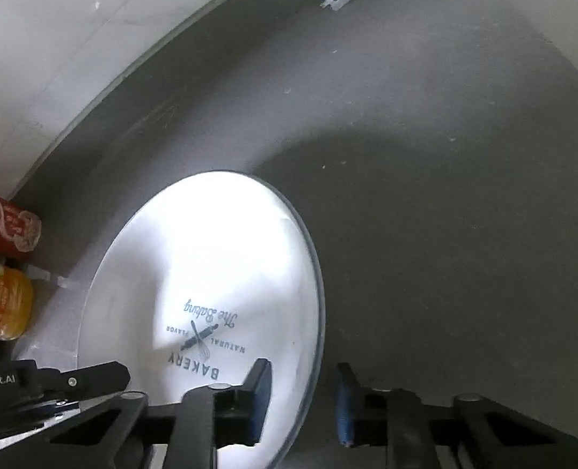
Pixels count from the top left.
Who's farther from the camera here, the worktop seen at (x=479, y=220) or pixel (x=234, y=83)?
Pixel (x=234, y=83).
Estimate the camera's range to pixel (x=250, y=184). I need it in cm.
16.0 centimeters.
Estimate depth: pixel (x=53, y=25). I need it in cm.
26.0 centimeters.
